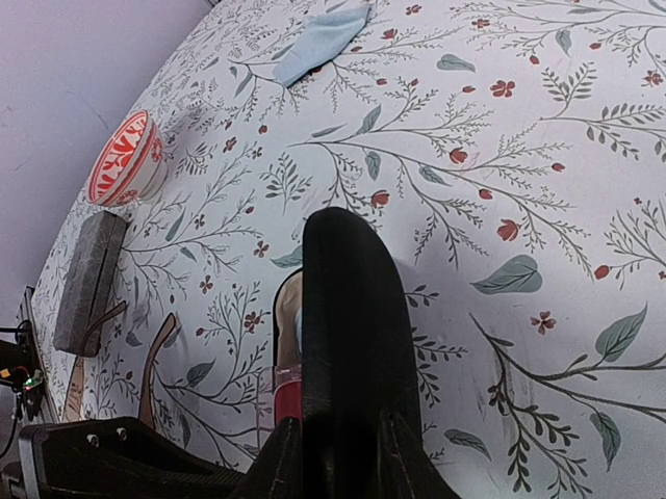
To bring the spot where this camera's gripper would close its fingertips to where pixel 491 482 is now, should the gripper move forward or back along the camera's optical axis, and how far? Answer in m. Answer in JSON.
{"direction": "forward", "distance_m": 0.028}

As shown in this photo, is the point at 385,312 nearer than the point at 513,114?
Yes

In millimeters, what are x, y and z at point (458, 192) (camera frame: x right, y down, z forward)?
(67, -30, 184)

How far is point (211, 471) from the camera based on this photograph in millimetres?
113

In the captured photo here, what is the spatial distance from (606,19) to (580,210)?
17.3cm

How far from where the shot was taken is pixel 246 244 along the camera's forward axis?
0.25 metres

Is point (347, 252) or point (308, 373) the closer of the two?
point (308, 373)

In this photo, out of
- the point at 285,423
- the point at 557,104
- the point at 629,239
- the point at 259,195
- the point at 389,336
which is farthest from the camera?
the point at 259,195

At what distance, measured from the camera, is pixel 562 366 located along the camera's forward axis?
128mm

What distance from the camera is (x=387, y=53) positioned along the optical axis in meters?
0.26

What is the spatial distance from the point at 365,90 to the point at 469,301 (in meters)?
0.18

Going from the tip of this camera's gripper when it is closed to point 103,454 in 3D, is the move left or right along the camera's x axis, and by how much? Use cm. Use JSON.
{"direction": "left", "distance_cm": 8.2}

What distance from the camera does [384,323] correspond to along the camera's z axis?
0.351 ft

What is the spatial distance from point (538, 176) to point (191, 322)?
247mm

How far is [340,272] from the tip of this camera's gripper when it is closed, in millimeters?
47

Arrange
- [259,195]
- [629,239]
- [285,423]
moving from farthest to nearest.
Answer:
[259,195] → [629,239] → [285,423]

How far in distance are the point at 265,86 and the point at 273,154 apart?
0.10 m

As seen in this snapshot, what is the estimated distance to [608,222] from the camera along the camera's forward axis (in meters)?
0.14

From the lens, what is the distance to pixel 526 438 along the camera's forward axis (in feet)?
0.40

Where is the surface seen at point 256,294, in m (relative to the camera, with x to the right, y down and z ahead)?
(-0.051, 0.031, 0.225)

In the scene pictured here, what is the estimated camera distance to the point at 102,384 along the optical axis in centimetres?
27.9

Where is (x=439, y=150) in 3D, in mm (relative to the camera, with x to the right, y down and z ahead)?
(63, -58, 201)

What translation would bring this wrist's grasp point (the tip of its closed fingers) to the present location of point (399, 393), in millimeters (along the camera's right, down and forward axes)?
(18, -9, 5)

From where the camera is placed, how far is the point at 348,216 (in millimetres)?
124

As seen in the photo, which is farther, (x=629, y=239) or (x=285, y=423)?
(x=629, y=239)

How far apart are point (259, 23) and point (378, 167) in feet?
1.14

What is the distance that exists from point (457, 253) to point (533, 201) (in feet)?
0.16
